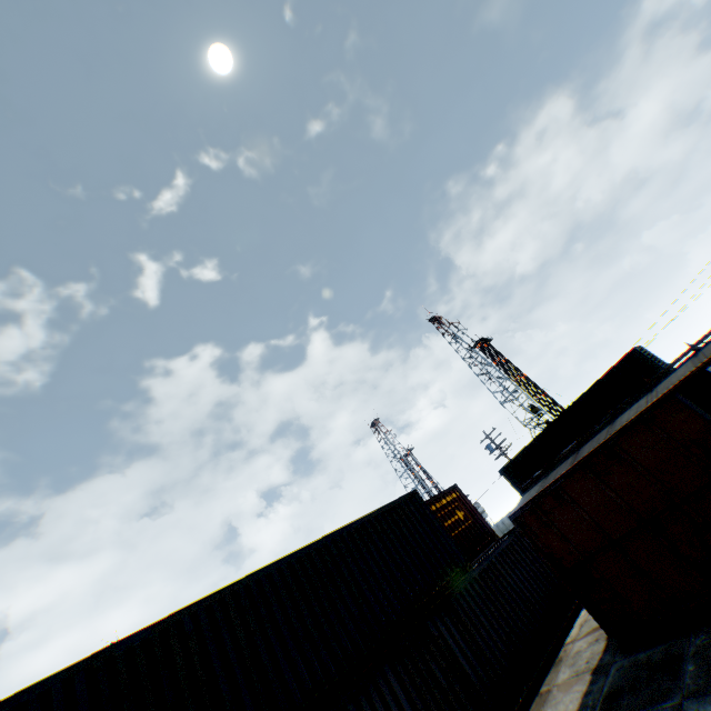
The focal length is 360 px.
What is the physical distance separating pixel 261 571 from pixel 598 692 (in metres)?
7.86

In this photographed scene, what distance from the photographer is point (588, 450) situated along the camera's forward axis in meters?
8.61

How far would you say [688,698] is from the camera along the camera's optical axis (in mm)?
5840

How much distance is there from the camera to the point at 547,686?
9430 mm

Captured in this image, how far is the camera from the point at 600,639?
31.4 ft

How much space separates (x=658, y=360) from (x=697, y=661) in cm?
1922

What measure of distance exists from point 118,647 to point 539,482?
10577 millimetres

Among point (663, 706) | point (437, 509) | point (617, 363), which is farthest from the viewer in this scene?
point (617, 363)

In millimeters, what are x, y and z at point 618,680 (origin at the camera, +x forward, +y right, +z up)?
(7523, 5560, -6877)

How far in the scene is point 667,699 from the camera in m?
6.14

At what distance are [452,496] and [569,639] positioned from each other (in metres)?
7.12

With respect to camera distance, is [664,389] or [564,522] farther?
[564,522]

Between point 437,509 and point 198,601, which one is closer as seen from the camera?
point 198,601

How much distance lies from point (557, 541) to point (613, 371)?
53.6ft

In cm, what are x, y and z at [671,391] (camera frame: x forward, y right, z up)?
(730, 649, -74)

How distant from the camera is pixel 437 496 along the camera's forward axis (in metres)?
17.1

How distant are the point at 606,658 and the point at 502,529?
47.0 meters

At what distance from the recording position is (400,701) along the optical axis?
8031 mm

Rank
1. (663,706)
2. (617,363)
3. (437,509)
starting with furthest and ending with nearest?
1. (617,363)
2. (437,509)
3. (663,706)

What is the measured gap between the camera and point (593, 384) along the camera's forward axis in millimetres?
21922

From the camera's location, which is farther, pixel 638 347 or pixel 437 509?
pixel 638 347

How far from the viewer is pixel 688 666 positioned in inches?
255

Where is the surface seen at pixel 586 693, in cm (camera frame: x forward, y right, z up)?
(792, 513, -753)
